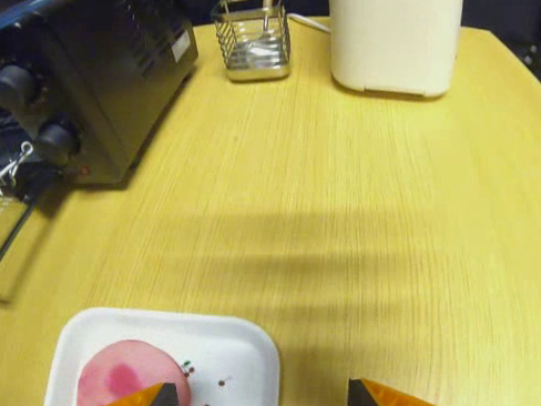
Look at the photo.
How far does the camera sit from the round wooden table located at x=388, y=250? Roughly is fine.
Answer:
The round wooden table located at x=388, y=250 sits about 23cm away.
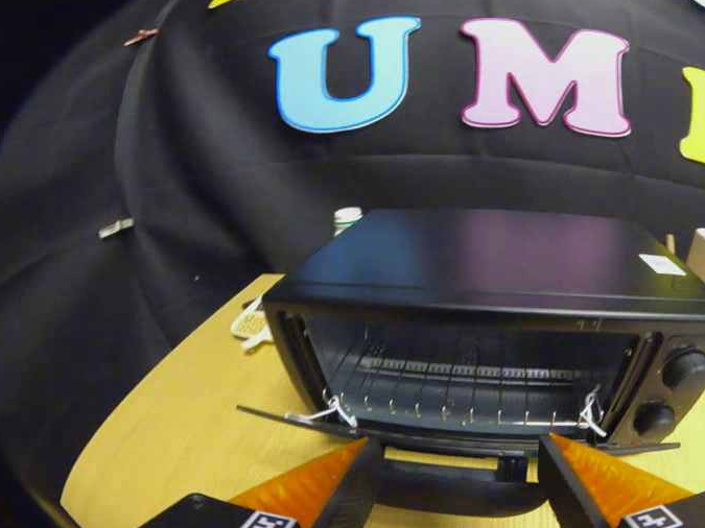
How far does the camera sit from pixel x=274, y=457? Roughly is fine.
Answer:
Pixel x=274, y=457 sits about 29cm away.
